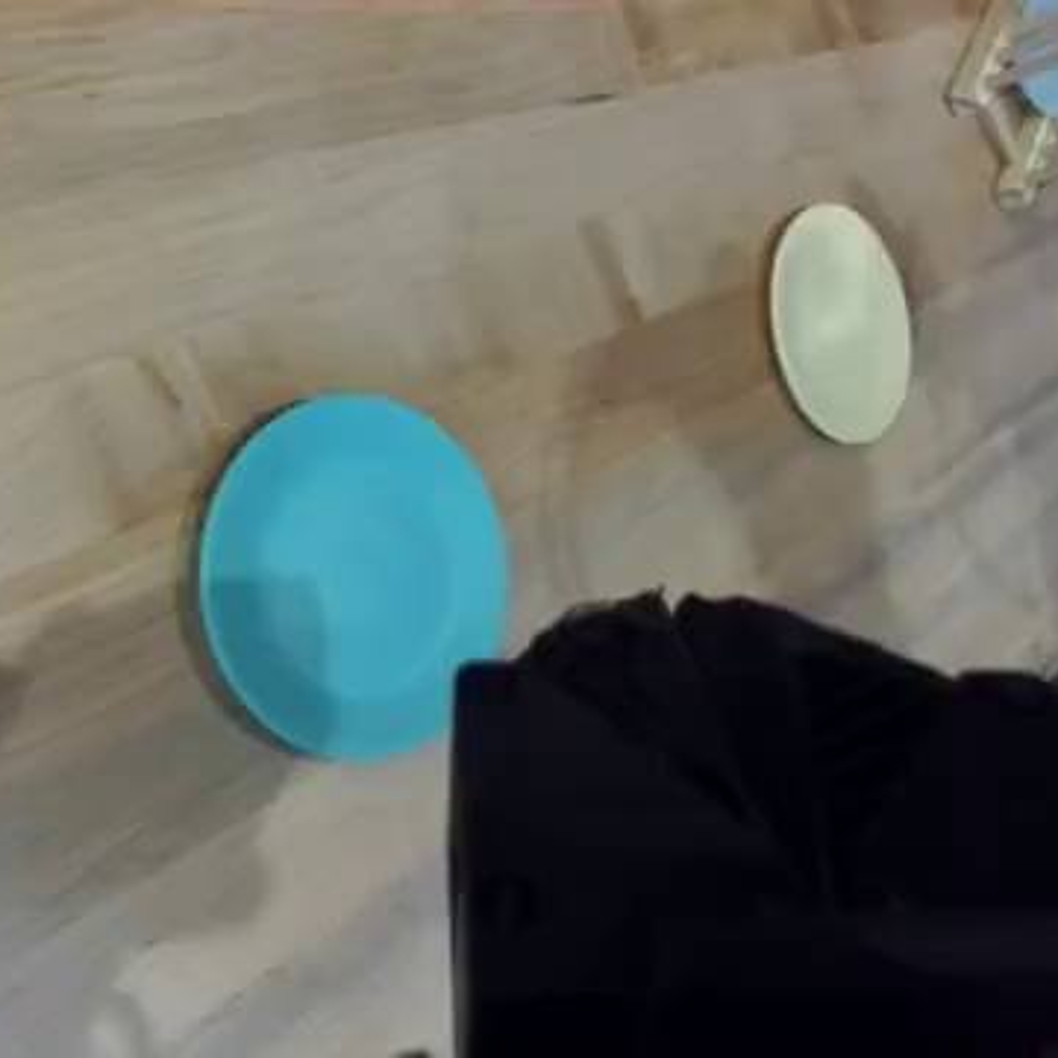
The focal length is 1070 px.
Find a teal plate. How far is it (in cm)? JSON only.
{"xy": [354, 542], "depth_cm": 34.1}
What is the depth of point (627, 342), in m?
0.430
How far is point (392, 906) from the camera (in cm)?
34.6
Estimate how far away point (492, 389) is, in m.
0.385
